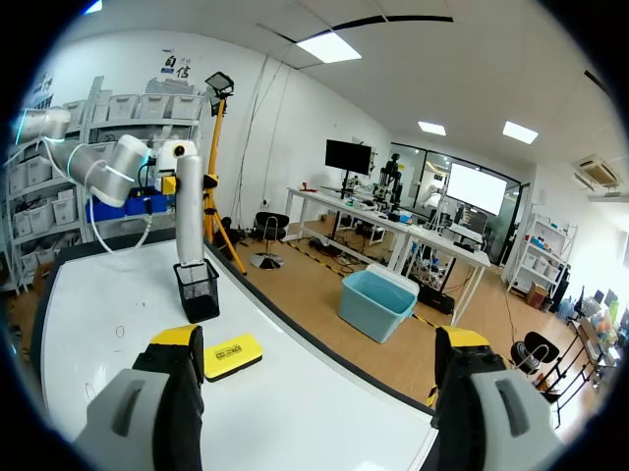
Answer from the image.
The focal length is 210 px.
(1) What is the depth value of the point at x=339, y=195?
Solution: 107.5 in from the camera.
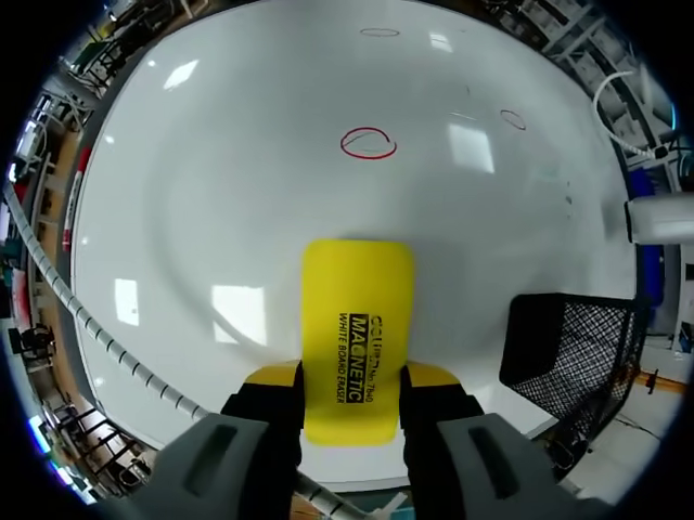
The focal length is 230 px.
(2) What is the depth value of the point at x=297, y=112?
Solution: 5.1 in from the camera.
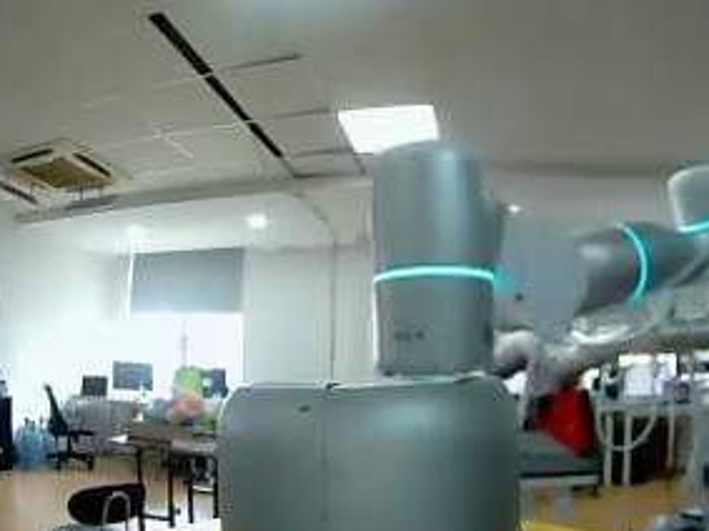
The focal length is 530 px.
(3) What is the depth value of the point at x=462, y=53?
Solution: 101.3 in from the camera.
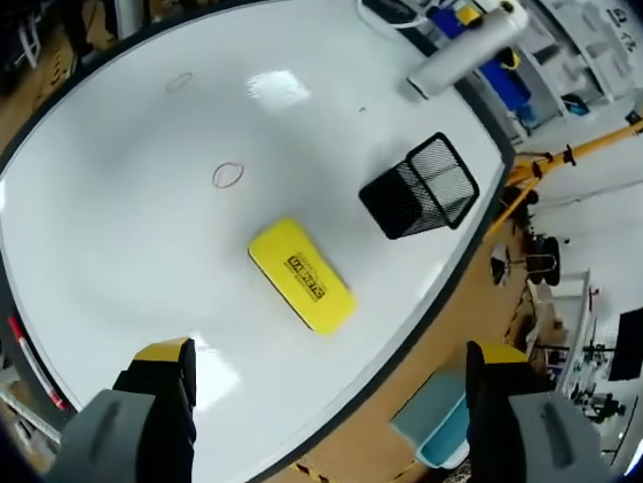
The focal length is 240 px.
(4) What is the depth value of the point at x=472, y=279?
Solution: 55.8 in from the camera.
